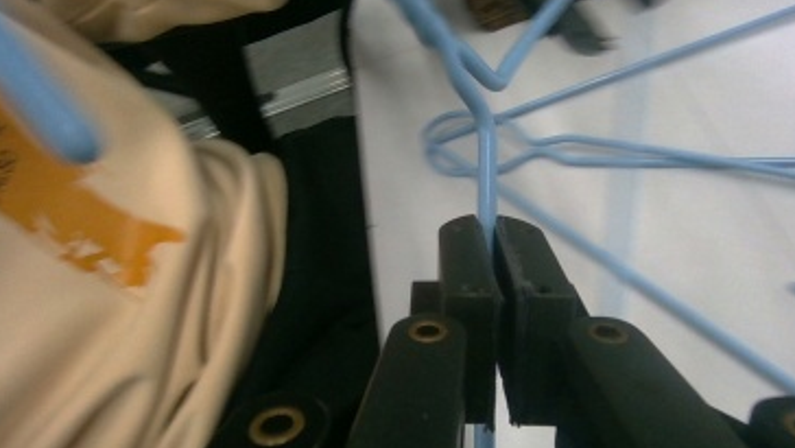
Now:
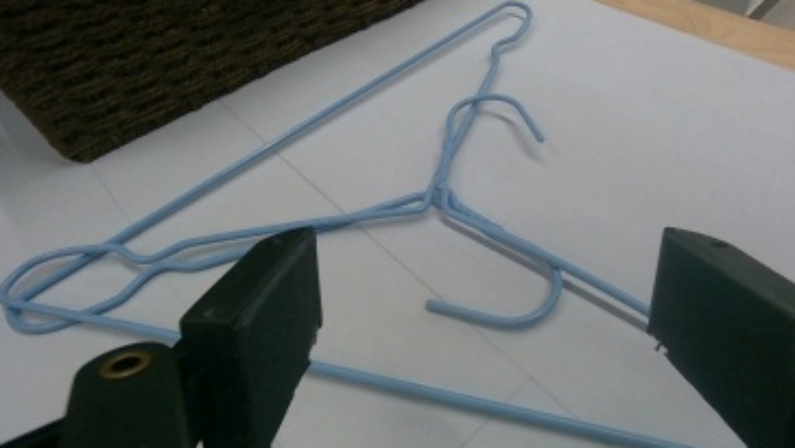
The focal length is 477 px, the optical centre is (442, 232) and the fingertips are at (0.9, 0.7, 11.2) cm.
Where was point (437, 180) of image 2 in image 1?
out of view
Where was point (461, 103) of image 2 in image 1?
out of view
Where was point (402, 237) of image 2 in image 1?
[787, 202]
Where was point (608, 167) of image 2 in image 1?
out of view
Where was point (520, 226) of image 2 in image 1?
out of view
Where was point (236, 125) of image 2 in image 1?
[632, 24]
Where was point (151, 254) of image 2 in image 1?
[535, 138]
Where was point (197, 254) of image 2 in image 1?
[574, 150]
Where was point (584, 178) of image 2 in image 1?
out of view
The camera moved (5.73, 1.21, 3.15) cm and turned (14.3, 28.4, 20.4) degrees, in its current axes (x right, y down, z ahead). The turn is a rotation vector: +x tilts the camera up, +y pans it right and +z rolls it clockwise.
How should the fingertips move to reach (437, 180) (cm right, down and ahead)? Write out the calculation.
Same point in image 1: out of view, so can't triangulate
Estimated depth ≈ 27.2 cm
Right of the camera = (x − centre x) × depth ÷ focal length = (437 − 442) × 27.2 ÷ 477 = -0.3 cm
Down from the camera = (y − centre y) × depth ÷ focal length = (180 − 232) × 27.2 ÷ 477 = -3.0 cm
From the fingertips = (right, down, depth) − fingertips = (-0.3, -3.0, 27.2) − (0.9, 0.7, 11.2) = (-1.2, -3.7, 16.0) cm
Would the fingertips close on that exact spot? no
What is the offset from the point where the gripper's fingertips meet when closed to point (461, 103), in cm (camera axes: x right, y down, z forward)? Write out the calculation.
Same point in image 1: out of view, so can't triangulate
Estimated depth ≈ 30.9 cm
Right of the camera = (x − centre x) × depth ÷ focal length = (461 − 442) × 30.9 ÷ 477 = 1.2 cm
Down from the camera = (y − centre y) × depth ÷ focal length = (103 − 232) × 30.9 ÷ 477 = -8.4 cm
From the fingertips = (right, down, depth) − fingertips = (1.2, -8.4, 30.9) − (0.9, 0.7, 11.2) = (0.3, -9.1, 19.7) cm
Would the fingertips close on that exact spot? no
